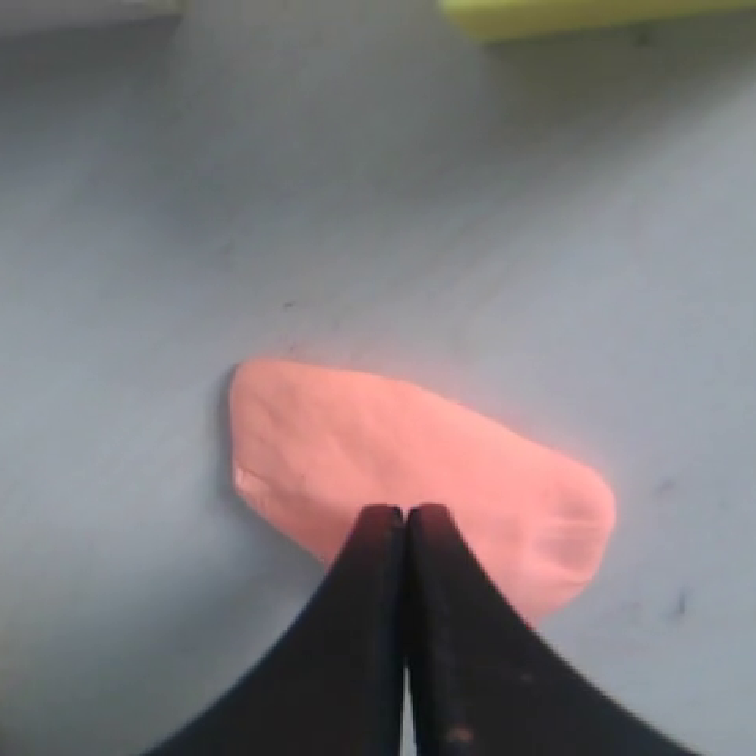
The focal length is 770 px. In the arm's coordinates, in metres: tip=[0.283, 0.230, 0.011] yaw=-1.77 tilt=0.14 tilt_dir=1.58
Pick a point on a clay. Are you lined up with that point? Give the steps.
Clay: pixel (328, 441)
Where the gripper would land: (419, 502)
Gap right in the picture ≈ -0.016 m
Gap up in the picture ≈ 0.010 m
Picture right, in the arm's axes = (cos(yaw), sin(yaw)) = (cos(-1.77), sin(-1.77)) = (-0.198, -0.980)
Picture up, in the arm's axes = (-sin(yaw), cos(yaw)) = (0.980, -0.198)
Move = gap right × picture right + gap up × picture up = -0.016 × (-0.198, -0.980) + 0.010 × (0.980, -0.198) = (0.013, 0.014) m
New position = tip + move = (0.283, 0.230) + (0.013, 0.014) = (0.296, 0.244) m
Length of the move = √(0.013² + 0.014²) = 0.019 m
Lined up (within 0.02 m)? 0.019 < 0.02, so yes
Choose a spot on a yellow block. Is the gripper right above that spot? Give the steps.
Yellow block: pixel (489, 27)
Where the gripper would land: (419, 502)
Gap right in the picture ≈ 0.007 m
Gap up in the picture ≈ 0.078 m
Picture right, in the arm's axes = (cos(yaw), sin(yaw)) = (cos(-1.77), sin(-1.77)) = (-0.198, -0.980)
Picture up, in the arm's axes = (-sin(yaw), cos(yaw)) = (0.980, -0.198)
Move = gap right × picture right + gap up × picture up = 0.007 × (-0.198, -0.980) + 0.078 × (0.980, -0.198) = (0.075, -0.022) m
New position = tip + move = (0.283, 0.230) + (0.075, -0.022) = (0.358, 0.208) m
Length of the move = √(0.075² + (-0.022)²) = 0.078 m
Lined up (within 0.02 m)? 0.078 ≥ 0.02, so no
